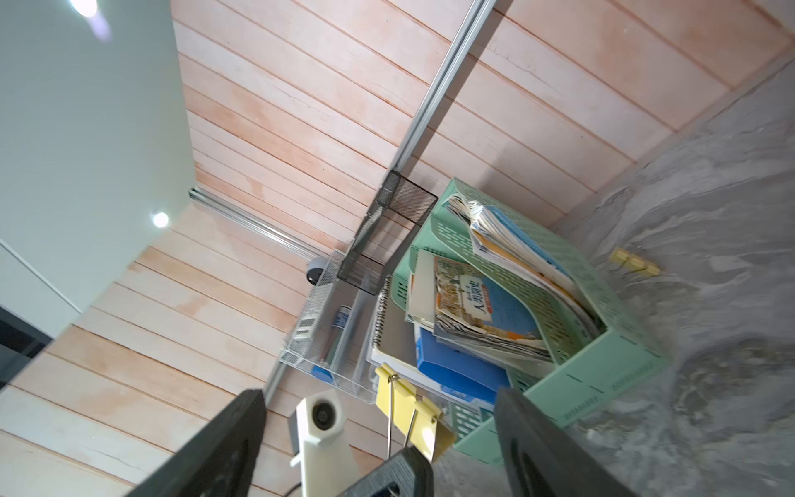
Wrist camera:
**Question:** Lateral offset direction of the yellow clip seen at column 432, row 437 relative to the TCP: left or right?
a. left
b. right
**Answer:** b

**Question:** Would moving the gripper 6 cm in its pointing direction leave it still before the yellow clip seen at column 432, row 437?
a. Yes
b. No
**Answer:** b

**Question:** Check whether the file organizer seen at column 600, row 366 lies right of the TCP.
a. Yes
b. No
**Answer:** a

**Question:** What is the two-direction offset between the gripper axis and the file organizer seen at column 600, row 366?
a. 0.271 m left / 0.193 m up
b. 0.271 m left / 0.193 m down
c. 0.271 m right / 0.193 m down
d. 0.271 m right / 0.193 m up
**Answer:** c

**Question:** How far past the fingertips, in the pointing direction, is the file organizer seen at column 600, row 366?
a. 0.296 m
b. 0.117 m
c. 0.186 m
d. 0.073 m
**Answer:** c

